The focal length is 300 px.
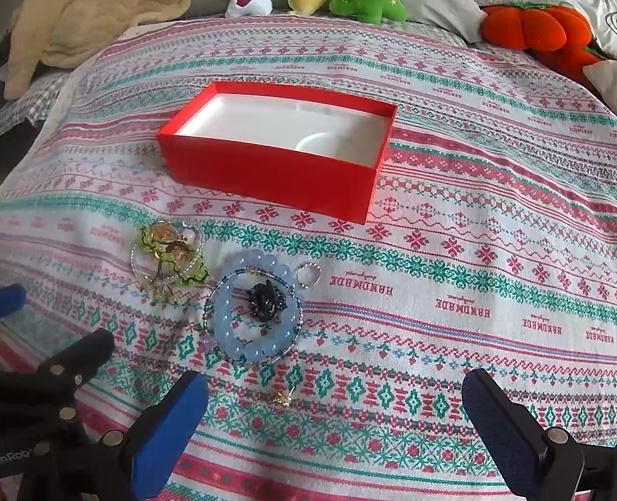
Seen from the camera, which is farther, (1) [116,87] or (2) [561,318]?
(1) [116,87]

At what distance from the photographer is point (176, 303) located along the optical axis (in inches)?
7.52

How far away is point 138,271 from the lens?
0.21 m

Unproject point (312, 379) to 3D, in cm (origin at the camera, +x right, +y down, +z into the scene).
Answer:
(0.2, 7.3, 16.1)

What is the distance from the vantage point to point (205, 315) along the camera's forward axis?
0.18 meters

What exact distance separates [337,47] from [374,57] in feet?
0.18

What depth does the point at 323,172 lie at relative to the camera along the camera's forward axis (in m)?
0.20

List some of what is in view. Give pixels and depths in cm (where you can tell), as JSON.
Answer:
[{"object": "patterned bedspread", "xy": [508, 255], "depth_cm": 20.3}, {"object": "open red box", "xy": [281, 171], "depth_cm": 20.9}, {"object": "pale blue bead bracelet", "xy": [223, 313]}]

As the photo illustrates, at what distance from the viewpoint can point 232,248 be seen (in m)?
0.21

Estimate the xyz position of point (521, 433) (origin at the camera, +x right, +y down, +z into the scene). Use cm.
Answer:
(5.6, 4.8, 5.5)

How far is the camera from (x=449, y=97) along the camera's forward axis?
13.16 inches

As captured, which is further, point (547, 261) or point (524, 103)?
point (524, 103)

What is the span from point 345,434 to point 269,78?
36.5 cm

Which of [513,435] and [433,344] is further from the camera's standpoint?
[433,344]

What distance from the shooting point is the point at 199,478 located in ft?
0.41

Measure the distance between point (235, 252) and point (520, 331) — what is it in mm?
211

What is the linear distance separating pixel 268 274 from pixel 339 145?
11.4cm

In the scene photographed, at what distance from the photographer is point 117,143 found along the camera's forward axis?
0.933 ft
